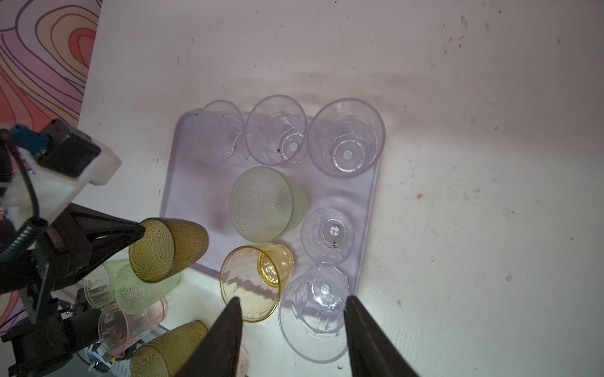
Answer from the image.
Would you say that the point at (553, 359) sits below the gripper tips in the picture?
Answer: yes
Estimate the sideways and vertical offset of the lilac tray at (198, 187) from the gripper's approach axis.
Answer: left: 6.6 in; down: 3.6 in
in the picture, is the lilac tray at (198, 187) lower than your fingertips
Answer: no
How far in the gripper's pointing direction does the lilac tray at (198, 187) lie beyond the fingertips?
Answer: about 11.7 in
